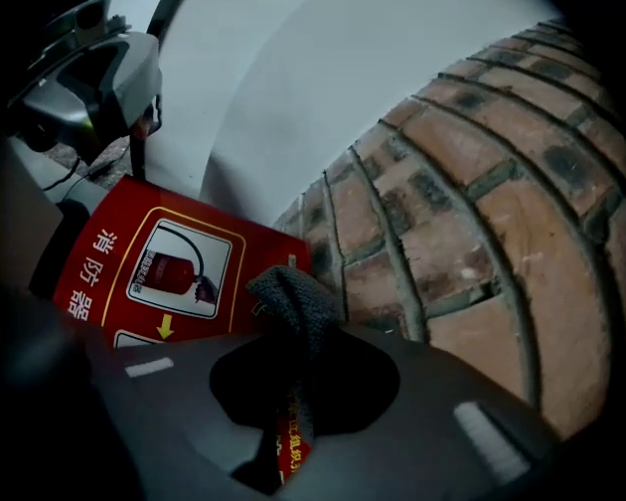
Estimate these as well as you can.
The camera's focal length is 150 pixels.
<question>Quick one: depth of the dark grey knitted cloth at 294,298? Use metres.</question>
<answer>0.096 m</answer>
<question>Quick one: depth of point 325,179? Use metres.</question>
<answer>0.230 m</answer>
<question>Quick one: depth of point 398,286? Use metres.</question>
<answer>0.099 m</answer>
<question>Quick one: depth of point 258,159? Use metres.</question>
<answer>0.225 m</answer>
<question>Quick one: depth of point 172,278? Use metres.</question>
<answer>0.078 m</answer>
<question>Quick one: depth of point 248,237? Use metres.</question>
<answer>0.128 m</answer>
